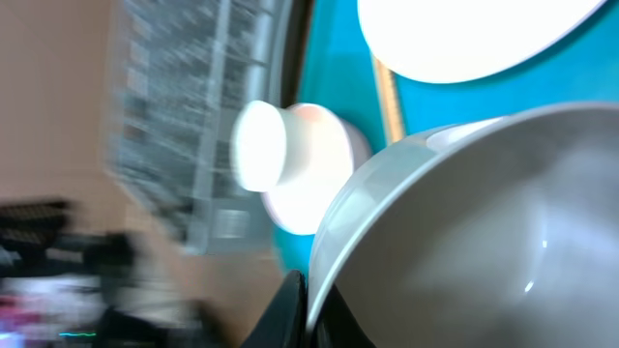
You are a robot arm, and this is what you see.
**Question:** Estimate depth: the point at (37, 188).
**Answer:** 73.4cm

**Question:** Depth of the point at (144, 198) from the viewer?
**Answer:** 49.5cm

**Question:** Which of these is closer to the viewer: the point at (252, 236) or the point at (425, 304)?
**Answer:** the point at (425, 304)

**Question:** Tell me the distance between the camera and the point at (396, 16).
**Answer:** 26.3cm

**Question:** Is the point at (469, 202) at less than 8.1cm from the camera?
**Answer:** no

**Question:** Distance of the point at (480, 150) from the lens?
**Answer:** 10.2cm

